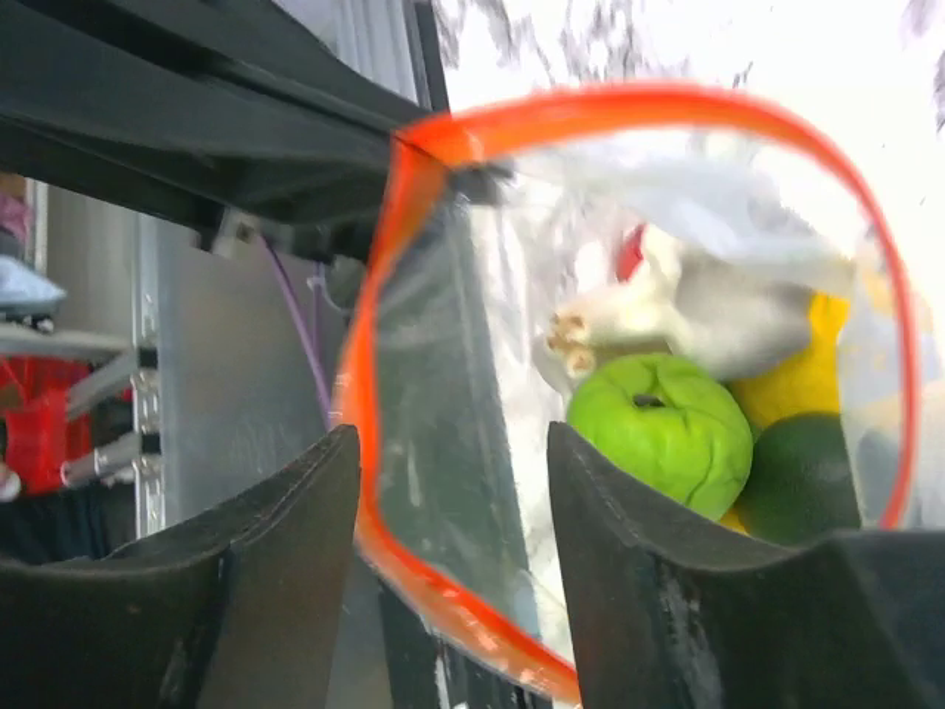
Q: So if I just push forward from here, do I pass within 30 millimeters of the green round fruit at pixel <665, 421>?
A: no
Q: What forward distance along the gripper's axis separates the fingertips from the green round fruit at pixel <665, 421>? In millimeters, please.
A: approx. 23 millimeters
